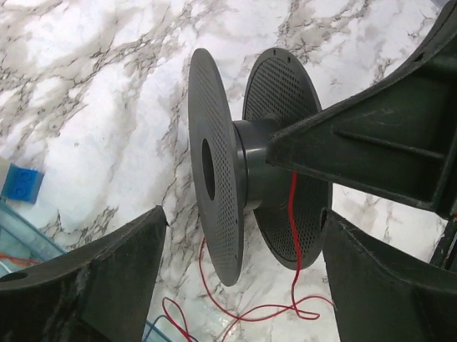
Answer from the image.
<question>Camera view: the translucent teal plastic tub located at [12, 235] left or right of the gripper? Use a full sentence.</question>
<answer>Relative to my fingers, the translucent teal plastic tub located at [12, 235] is on my left.</answer>
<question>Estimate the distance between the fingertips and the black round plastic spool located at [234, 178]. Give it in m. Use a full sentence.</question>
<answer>From the fingertips, the distance to the black round plastic spool located at [234, 178] comes to 0.051 m.</answer>
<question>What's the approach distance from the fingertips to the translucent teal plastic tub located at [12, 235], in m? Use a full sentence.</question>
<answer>Projected onto the approach axis, the distance from the fingertips to the translucent teal plastic tub located at [12, 235] comes to 0.079 m.</answer>
